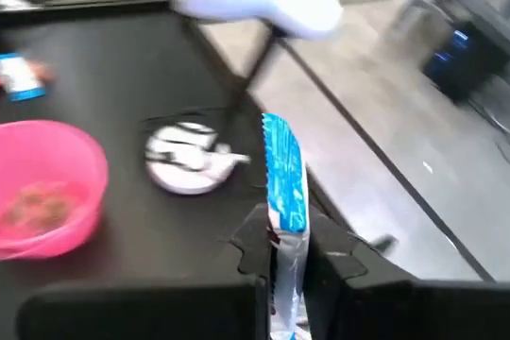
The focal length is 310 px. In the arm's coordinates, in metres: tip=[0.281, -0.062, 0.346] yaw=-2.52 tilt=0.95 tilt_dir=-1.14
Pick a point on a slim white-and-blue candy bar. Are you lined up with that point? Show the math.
Slim white-and-blue candy bar: pixel (284, 179)
Going straight down, the gripper lands at: (195, 321)
Error right in the image: about -0.012 m (measured parallel to the ground, though from here the point appears right of the landing spot)
Error up in the image: about -0.003 m
Image right, in the arm's axes = (cos(yaw), sin(yaw)) = (cos(-2.52), sin(-2.52)) = (-0.813, -0.582)
Image up, in the arm's axes = (-sin(yaw), cos(yaw)) = (0.582, -0.813)
Move = error right * image right + error up * image up = -0.012 * (-0.813, -0.582) + (-0.003) * (0.582, -0.813) = (0.008, 0.009) m
Goal = tip + move = (0.281, -0.062) + (0.008, 0.009) = (0.289, -0.053) m
Length of the move = sqrt(0.008^2 + 0.009^2) = 0.012 m
Lined up (within 0.02 m)? 0.012 < 0.02, so yes
